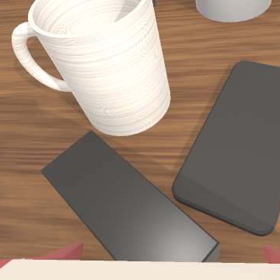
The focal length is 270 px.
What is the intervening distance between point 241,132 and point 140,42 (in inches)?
3.94

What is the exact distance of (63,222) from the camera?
20.3cm

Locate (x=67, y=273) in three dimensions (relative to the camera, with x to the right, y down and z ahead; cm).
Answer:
(-2.1, 4.0, 8.3)

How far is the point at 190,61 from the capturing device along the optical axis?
0.270m

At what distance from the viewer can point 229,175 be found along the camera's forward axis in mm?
182

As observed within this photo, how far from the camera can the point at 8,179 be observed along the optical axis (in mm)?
236

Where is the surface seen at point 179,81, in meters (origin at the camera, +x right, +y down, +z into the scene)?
(0.039, -0.057, 0.257)

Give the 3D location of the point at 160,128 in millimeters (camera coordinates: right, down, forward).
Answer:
(18, -10, 230)

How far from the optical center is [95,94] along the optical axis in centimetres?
19.5

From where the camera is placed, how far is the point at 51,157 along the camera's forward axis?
239mm

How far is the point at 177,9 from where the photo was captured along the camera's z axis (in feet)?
1.071

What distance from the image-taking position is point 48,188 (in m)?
0.222

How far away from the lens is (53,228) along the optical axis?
0.662 feet
